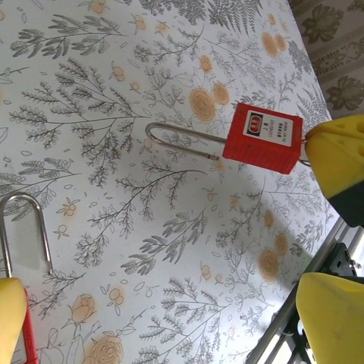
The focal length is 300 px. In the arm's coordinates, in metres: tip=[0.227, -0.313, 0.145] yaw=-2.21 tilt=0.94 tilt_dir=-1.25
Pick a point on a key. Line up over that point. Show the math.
Key: pixel (303, 151)
Going straight down, the gripper lands at: (38, 279)
Gap right in the image ≈ 0.127 m
Gap up in the image ≈ 0.078 m
Image right, in the arm's axes = (cos(yaw), sin(yaw)) = (cos(-2.21), sin(-2.21)) = (-0.597, -0.803)
Image up, in the arm's axes = (-sin(yaw), cos(yaw)) = (0.803, -0.597)
Move = gap right × image right + gap up × image up = 0.127 × (-0.597, -0.803) + 0.078 × (0.803, -0.597) = (-0.013, -0.149) m
Target = tip + move = (0.227, -0.313) + (-0.013, -0.149) = (0.214, -0.462) m
Length of the move = √((-0.013)² + (-0.149)²) = 0.150 m
Lined up before the move (within 0.02 m)? 0.150 ≥ 0.02, so no
